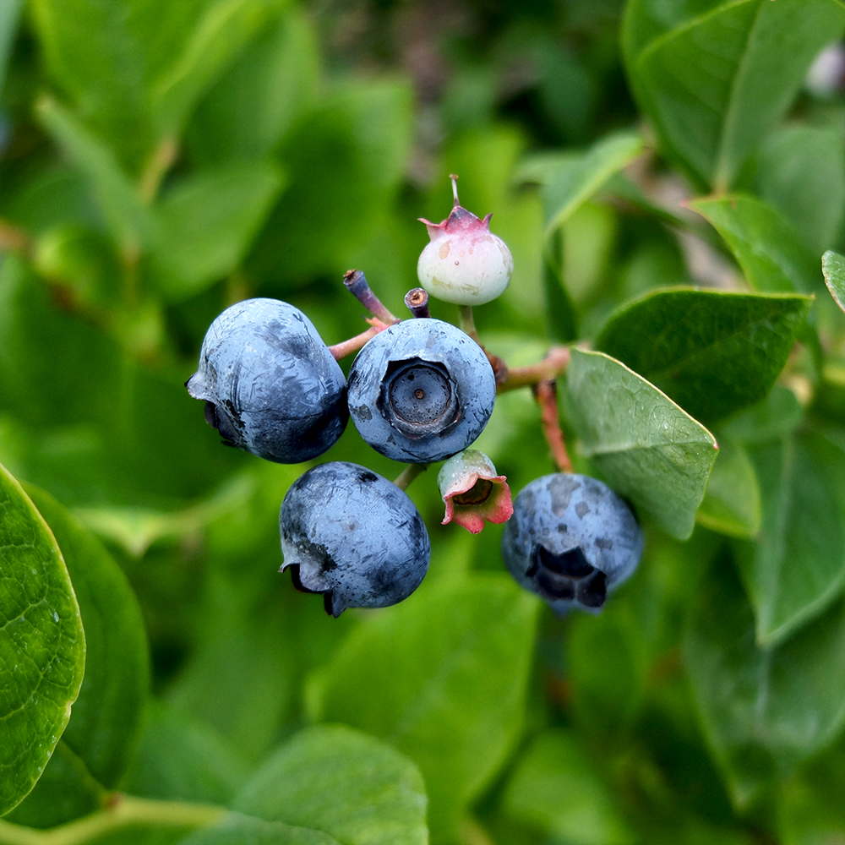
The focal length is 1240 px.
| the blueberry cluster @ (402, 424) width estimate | 4.1 cm |
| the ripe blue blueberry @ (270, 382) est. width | 1.5 cm |
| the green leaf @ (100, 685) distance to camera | 14.1 cm |
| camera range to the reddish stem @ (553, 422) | 12.3 cm |
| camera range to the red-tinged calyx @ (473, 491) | 10.9 cm |
